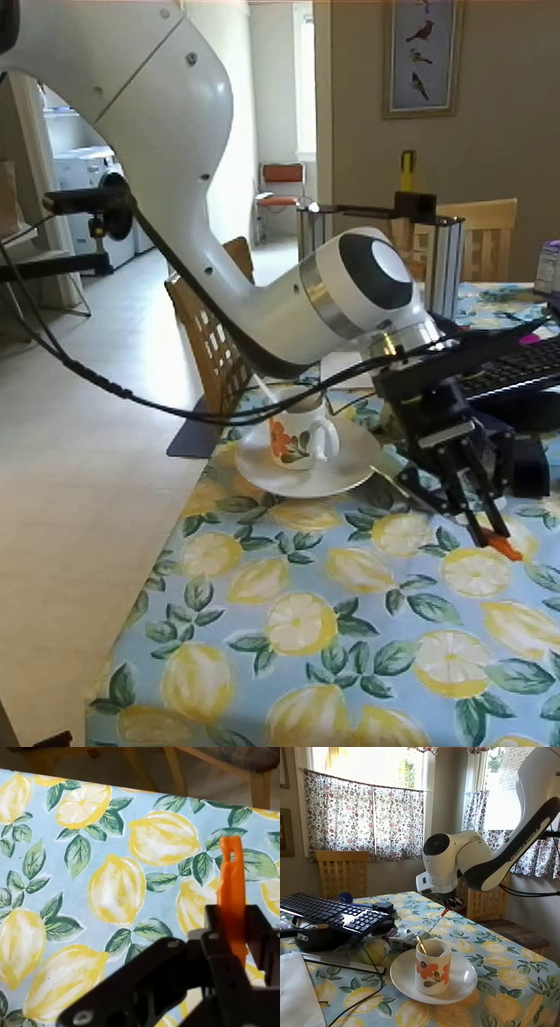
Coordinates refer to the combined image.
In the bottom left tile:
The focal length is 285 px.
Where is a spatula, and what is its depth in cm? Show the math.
Location: (233, 883)
Opposite edges: (217, 903), (245, 902)
Span in the image = √((245 - 217)² + (903 - 902)²) = 28 px
True span ≈ 1.6 cm
Distance from the camera = focal length · true span / span in the image = 285 · 1.6 / 28 = 16.3 cm
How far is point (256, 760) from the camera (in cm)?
72.7
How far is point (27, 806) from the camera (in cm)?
39.4
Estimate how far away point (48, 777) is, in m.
0.407
